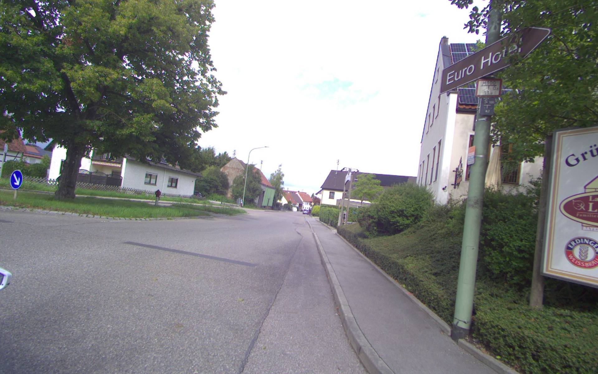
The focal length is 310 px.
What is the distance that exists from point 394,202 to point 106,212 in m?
9.55

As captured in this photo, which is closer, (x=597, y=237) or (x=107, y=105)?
(x=597, y=237)

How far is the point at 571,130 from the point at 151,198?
30.3 meters

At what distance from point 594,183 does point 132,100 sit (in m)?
13.4

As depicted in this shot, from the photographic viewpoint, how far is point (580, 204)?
111 inches

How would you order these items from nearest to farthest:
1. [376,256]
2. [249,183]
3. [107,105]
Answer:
[376,256], [107,105], [249,183]

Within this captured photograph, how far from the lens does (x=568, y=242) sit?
2882mm

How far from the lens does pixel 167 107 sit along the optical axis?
1108cm

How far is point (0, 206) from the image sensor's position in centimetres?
924

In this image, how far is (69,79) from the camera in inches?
474

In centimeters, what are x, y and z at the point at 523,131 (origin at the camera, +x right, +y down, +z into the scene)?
(281, -78, 388)

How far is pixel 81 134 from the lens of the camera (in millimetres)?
12242

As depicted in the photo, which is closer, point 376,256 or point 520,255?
point 520,255

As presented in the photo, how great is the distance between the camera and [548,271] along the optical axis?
2.99m

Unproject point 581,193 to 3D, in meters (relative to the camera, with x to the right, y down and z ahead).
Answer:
(2.60, -0.01, 2.84)

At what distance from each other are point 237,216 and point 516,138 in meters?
19.1

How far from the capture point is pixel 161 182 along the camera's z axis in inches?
1445

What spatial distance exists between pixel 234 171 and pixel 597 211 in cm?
5778

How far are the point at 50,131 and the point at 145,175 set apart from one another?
936 inches

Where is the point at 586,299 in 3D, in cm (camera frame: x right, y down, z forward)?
(289, 101, 310)

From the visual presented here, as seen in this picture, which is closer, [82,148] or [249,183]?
[82,148]

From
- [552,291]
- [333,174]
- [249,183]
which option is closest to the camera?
[552,291]

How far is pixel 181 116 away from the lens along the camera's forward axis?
48.5 ft
